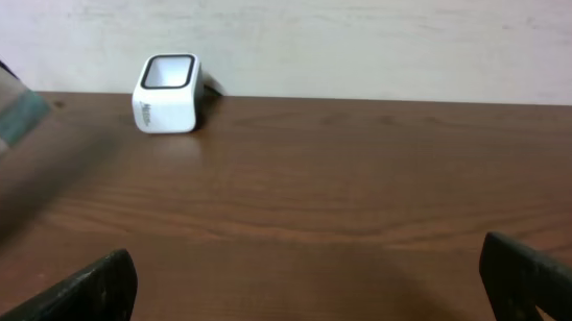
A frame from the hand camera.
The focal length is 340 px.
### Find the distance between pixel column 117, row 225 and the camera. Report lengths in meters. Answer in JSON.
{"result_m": 0.350}

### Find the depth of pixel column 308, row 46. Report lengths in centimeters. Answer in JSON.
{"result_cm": 55.3}

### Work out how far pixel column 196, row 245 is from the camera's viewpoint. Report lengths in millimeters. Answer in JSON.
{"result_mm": 323}

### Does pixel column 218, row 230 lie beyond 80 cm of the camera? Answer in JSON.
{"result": false}

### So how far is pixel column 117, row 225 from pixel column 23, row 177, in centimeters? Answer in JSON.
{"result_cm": 17.3}

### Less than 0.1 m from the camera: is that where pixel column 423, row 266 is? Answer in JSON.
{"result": false}

